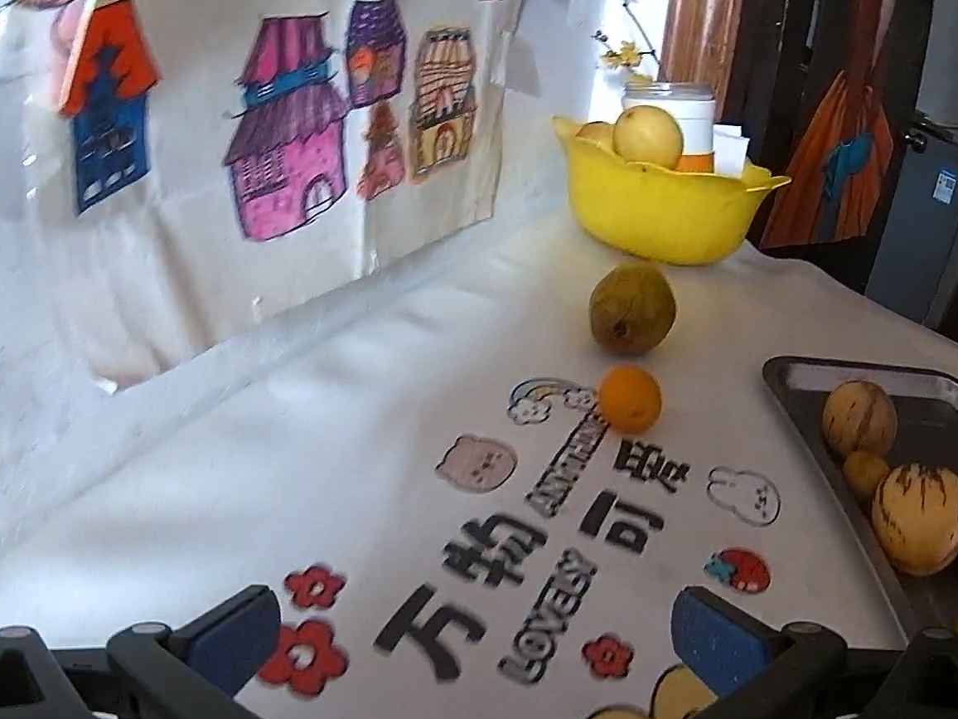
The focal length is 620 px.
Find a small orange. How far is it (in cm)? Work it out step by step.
Pixel: (628, 393)
Opposite edges: (607, 376), (653, 423)
Size in the image = sqrt((653 - 607)**2 + (423 - 376)**2) = 66 px
True size ~ 3.3 cm
Distance = focal length * true size / size in the image = 620 * 3.3 / 66 = 31.0 cm
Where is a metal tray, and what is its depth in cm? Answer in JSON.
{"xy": [946, 423], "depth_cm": 34.5}
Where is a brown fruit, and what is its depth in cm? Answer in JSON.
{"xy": [918, 512], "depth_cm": 22.4}
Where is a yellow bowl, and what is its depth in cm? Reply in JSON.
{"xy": [670, 217], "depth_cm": 45.6}
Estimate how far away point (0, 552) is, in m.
0.194
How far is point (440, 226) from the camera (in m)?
0.414
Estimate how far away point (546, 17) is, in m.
0.432
